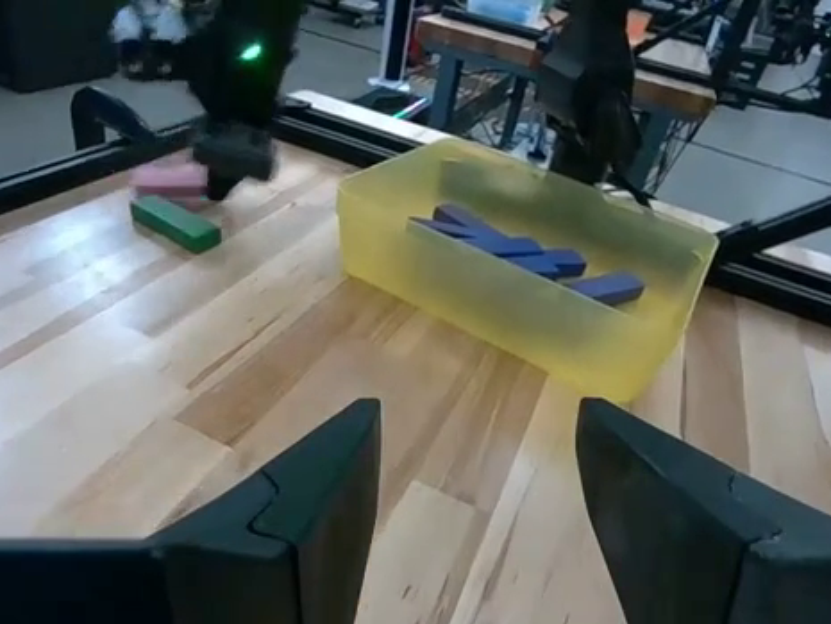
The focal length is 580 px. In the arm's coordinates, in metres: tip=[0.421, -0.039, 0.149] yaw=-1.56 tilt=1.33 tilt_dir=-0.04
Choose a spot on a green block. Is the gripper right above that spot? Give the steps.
Green block: at (156, 213)
Where the gripper would land: below the image
Gap right in the image ≈ -0.199 m
Gap up in the image ≈ 0.333 m
Image right, in the arm's axes = (cos(yaw), sin(yaw)) = (cos(-1.56), sin(-1.56)) = (0.011, -1.000)
Image up, in the arm's axes = (-sin(yaw), cos(yaw)) = (1.000, 0.011)
Move = gap right × image right + gap up × image up = -0.199 × (0.011, -1.000) + 0.333 × (1.000, 0.011) = (0.331, 0.203) m
Goal = tip + move = (0.421, -0.039) + (0.331, 0.203) = (0.752, 0.164) m
Length of the move = √(0.331² + 0.203²) = 0.388 m
Lined up (within 0.02 m)? 0.388 ≥ 0.02, so no
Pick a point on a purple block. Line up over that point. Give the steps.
Purple block: at (565, 258)
Where the gripper would land: below the image
Gap right in the image ≈ 0.129 m
Gap up in the image ≈ 0.363 m
Image right, in the arm's axes = (cos(yaw), sin(yaw)) = (cos(-1.56), sin(-1.56)) = (0.011, -1.000)
Image up, in the arm's axes = (-sin(yaw), cos(yaw)) = (1.000, 0.011)
Move = gap right × image right + gap up × image up = 0.129 × (0.011, -1.000) + 0.363 × (1.000, 0.011) = (0.364, -0.125) m
Goal = tip + move = (0.421, -0.039) + (0.364, -0.125) = (0.785, -0.164) m
Length of the move = √(0.364² + (-0.125)²) = 0.385 m
Lined up before the move (within 0.02 m)? 0.385 ≥ 0.02, so no
